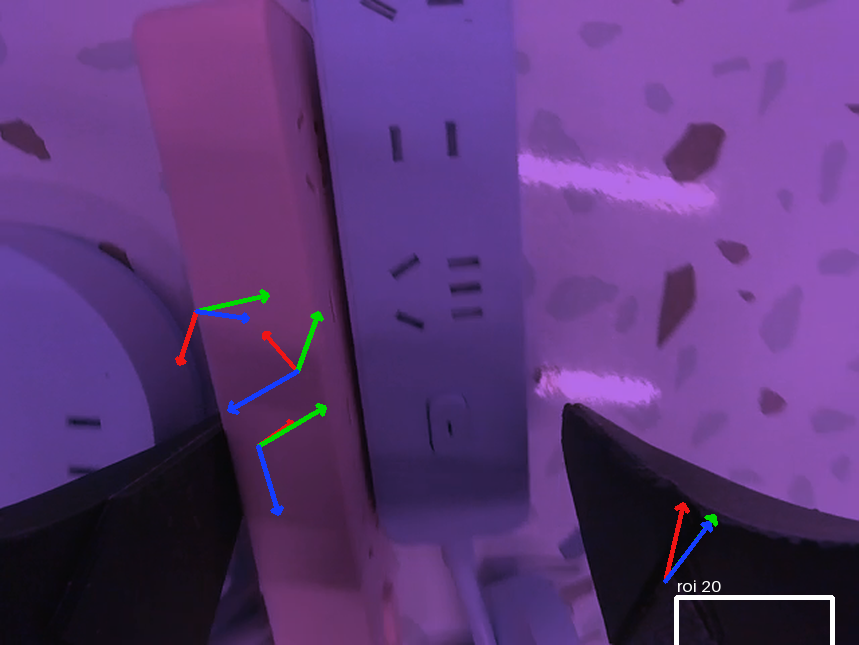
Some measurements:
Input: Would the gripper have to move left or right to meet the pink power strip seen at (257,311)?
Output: Should be left.
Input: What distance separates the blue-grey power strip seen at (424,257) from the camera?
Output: The blue-grey power strip seen at (424,257) sits about 0.126m away.
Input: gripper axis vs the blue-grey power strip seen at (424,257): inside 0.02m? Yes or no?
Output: No
